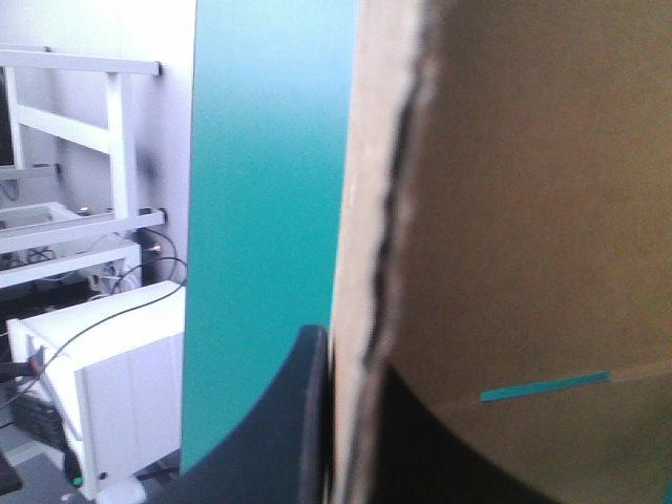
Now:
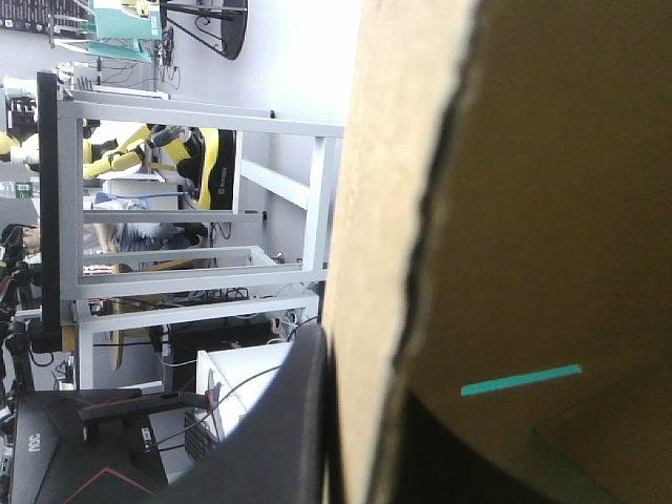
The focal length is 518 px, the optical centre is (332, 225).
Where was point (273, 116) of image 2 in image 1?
[49, 51]
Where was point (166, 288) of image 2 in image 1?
out of view
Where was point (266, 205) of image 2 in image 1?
[58, 155]
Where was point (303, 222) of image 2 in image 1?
[107, 168]
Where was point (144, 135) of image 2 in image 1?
out of view
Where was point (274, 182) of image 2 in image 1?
[66, 127]
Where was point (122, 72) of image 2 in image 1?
out of view
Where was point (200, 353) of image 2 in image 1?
[10, 322]
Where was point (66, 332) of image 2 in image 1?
out of view
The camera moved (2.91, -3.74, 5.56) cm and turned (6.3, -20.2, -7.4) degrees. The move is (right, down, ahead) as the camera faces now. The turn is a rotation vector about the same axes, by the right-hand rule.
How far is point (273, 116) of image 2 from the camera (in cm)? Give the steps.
Same point in image 1: (49, 51)
Lens distortion: small
Corrected for the turn = (49, 51) rotated by (-6.3, 20.2, 7.4) degrees = (277, 108)
Parallax in y = 108 - 116 = -8 px, too small to triangulate
Depth by eye ≈ 284.6 cm
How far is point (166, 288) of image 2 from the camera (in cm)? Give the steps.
Same point in image 1: out of view, so can't triangulate
Depth by eye ≈ 190.0 cm
